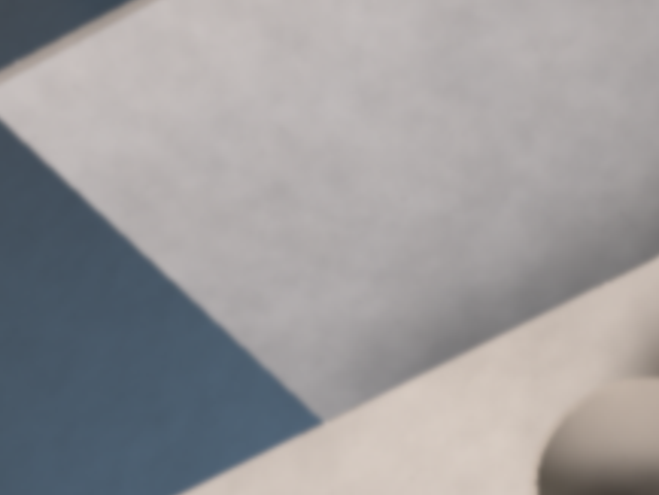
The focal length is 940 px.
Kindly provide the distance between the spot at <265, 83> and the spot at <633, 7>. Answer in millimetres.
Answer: 309 mm
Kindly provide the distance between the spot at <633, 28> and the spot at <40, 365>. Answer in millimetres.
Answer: 1432 mm
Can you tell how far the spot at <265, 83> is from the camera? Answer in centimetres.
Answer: 80.2 cm
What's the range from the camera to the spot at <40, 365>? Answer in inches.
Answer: 75.9 in
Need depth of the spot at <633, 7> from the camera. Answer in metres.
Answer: 0.785 m
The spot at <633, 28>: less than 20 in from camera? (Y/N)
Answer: N
